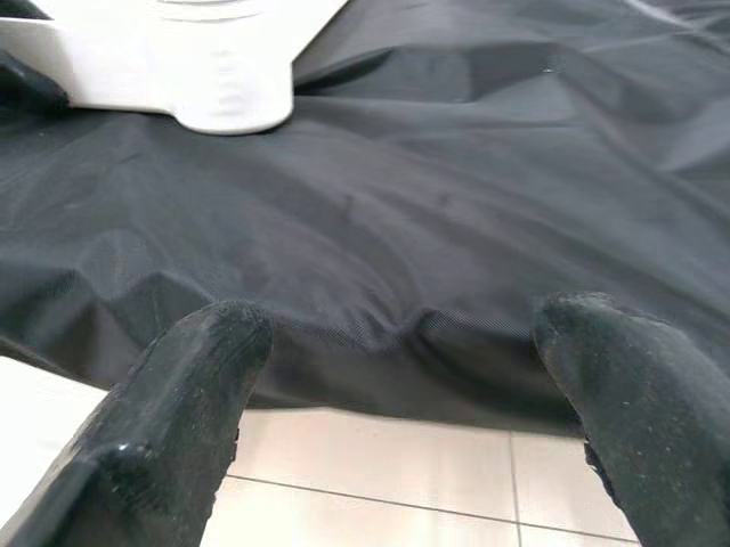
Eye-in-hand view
(1) Is point (x=179, y=514) nearer to the camera than point (x=479, y=274), or the other way round?
Solution: point (x=179, y=514)
(2) For point (x=92, y=205) and point (x=381, y=347), whose distance to the camera is larger?
Solution: point (x=92, y=205)
(3) Can you see whether point (x=595, y=310) or point (x=558, y=212) is farther from the camera?
Solution: point (x=558, y=212)
(4) Quick one: depth of point (x=111, y=157) in mm? Number only.
Solution: 188
